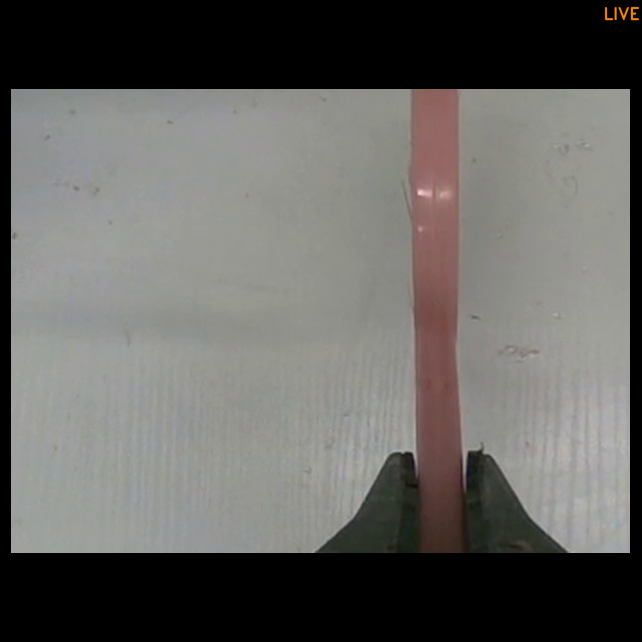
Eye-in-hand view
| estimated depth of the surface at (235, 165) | 37 cm. |
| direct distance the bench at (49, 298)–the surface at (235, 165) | 10 cm. |
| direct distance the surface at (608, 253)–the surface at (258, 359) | 16 cm. |
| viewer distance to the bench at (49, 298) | 38 cm. |
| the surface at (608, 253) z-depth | 33 cm. |
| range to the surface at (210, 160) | 37 cm. |
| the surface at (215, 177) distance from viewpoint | 37 cm. |
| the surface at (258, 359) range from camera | 35 cm. |
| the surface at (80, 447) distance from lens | 36 cm. |
